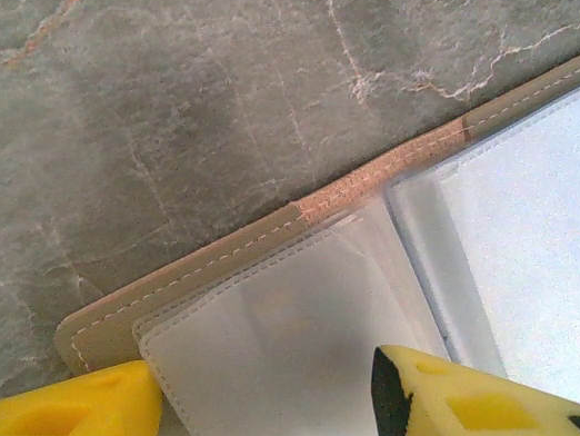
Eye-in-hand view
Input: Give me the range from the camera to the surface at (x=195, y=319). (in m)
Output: 0.094
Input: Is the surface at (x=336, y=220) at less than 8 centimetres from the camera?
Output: No
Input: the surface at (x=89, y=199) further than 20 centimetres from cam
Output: No
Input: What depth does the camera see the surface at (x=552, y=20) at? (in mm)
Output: 107
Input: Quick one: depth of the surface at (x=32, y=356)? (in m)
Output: 0.089
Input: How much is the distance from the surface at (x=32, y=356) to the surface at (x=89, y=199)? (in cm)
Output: 3.6
